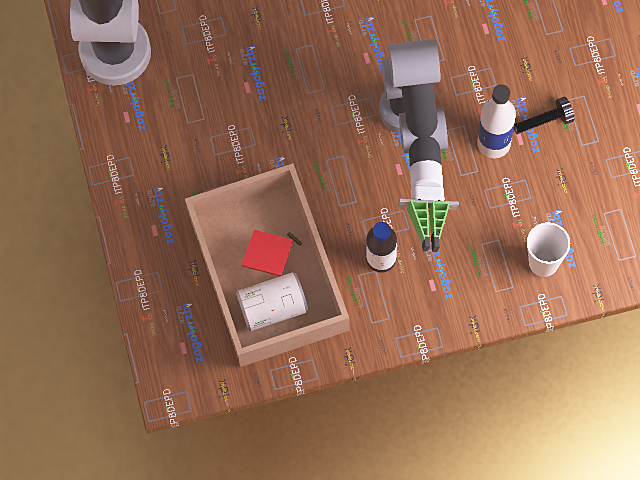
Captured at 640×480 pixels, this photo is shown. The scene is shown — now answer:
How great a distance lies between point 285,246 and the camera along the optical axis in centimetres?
369.3

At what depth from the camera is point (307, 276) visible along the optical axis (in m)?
3.727

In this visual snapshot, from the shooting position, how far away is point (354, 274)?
373.0 centimetres

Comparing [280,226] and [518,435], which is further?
[518,435]

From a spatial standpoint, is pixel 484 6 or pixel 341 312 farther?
pixel 484 6

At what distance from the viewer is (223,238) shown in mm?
3754

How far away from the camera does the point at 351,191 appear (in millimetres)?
3780

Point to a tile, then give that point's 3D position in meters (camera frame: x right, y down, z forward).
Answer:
[267,253], at (-0.091, 0.023, 3.688)

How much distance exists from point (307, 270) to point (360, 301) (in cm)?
10.9

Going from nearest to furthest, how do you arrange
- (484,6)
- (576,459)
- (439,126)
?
(439,126) < (484,6) < (576,459)

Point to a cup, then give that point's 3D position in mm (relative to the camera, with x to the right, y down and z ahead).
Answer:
(547, 248), at (399, 15, 3724)

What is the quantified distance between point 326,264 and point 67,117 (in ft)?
3.621

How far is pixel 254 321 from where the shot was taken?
3642 millimetres

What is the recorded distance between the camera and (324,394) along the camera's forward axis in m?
4.350

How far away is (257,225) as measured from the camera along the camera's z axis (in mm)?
3760

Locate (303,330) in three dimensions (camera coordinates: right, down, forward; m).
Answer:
(-0.028, 0.154, 3.620)

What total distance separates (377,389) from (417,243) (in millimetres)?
678

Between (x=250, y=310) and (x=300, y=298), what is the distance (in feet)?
0.290

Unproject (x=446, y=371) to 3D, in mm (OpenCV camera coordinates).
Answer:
(260, 270, 4360)
